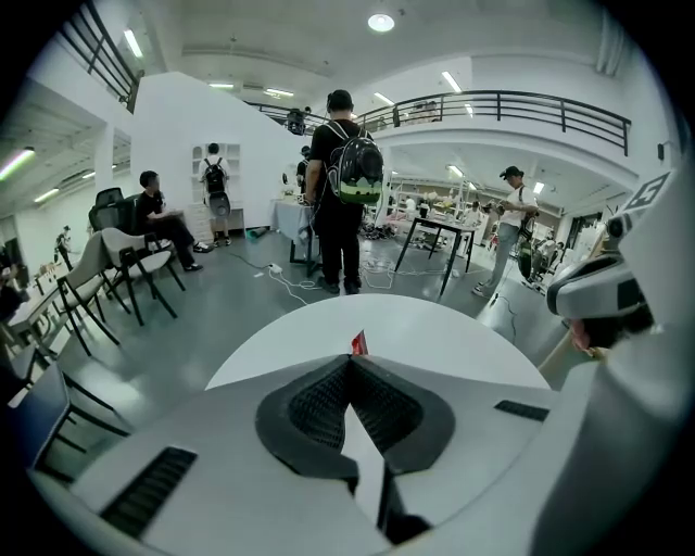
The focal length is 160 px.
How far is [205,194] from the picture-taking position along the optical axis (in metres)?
2.096

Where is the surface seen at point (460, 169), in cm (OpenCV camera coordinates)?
(394.0, -346.7, 438.4)

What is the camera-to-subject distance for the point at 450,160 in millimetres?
3864

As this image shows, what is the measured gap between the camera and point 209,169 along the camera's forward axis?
1.944m

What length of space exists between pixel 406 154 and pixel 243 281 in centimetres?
555.2

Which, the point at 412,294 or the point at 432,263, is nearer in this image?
the point at 412,294

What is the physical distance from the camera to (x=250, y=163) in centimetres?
297.4

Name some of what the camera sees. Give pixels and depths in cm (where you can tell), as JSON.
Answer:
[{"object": "backpack", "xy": [342, 184], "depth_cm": 98.3}, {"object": "wrapper", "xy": [358, 343]}]

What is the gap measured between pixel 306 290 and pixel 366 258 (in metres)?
1.277

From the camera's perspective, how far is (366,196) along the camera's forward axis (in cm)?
102.1

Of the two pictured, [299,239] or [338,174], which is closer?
[338,174]

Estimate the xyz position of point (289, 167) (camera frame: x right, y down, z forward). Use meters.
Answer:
(-1.445, -2.683, 3.714)

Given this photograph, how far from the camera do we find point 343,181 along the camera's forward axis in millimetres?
973

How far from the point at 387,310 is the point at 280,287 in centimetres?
151.9

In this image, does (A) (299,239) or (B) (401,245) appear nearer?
(A) (299,239)

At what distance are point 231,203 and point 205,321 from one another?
2.797 meters

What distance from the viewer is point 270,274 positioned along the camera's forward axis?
1867 mm

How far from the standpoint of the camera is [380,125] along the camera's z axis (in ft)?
13.900
